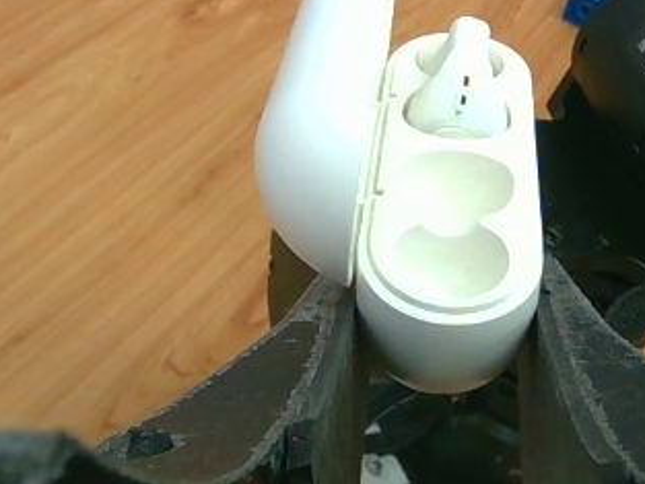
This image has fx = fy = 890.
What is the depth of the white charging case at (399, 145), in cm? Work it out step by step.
Physical span ≈ 5.1 cm
Edge pixels: (296, 17), (534, 312)
Apparent span = √((534 − 296)² + (312 − 17)²) = 379 px
Depth = focal length × physical span ÷ apparent span = 890 × 5.1 ÷ 379 = 12.0 cm
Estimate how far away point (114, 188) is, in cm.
52.1
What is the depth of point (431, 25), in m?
0.680
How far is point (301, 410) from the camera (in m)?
0.084
